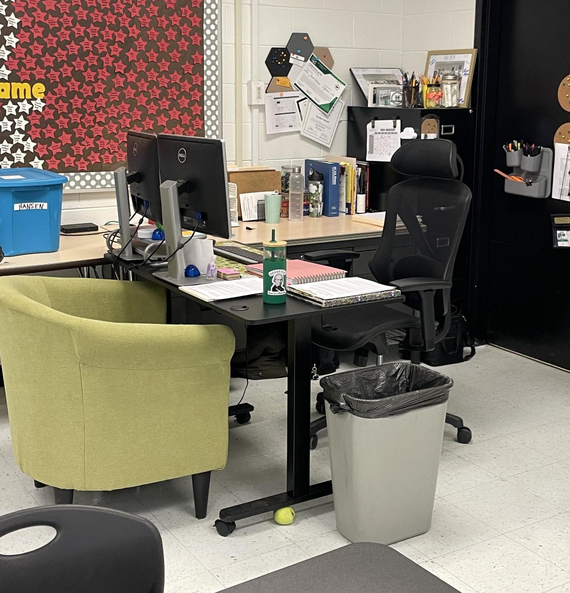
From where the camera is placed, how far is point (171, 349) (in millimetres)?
2404

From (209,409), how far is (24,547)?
73 centimetres

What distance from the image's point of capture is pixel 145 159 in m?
3.07

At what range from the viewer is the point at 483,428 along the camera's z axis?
343 cm

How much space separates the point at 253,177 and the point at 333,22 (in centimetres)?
107

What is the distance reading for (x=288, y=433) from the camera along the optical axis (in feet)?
8.57

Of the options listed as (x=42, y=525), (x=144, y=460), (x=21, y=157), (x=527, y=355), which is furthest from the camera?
(x=527, y=355)

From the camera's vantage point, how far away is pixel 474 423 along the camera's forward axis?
3479 mm

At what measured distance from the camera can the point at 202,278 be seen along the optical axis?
285 cm

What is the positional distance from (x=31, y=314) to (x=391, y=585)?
5.21 ft

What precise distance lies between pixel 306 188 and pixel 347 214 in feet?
0.93

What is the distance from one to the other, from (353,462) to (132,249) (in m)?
1.39

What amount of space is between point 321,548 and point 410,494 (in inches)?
13.1

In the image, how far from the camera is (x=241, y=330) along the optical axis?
3852 millimetres

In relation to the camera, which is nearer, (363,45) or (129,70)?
(129,70)

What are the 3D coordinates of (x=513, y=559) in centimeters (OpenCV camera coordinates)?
(71, 82, 243)

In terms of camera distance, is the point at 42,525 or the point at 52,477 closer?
the point at 42,525

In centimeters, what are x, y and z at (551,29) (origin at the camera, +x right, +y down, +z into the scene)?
(136, -136, 395)

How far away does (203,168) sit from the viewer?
8.99 ft

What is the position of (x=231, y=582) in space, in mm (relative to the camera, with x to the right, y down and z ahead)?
(-159, 847, 2297)

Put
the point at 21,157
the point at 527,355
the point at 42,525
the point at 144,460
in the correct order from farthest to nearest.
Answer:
the point at 527,355 > the point at 21,157 > the point at 144,460 > the point at 42,525

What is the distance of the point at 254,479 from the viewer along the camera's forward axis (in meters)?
2.94

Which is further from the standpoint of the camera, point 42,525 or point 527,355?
point 527,355
